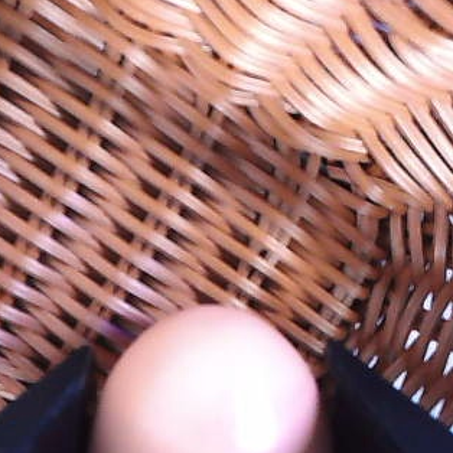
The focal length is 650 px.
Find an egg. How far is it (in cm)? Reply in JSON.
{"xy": [211, 449], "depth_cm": 9.5}
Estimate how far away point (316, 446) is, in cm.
10.3
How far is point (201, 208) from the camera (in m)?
0.139
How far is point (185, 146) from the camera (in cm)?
13.7
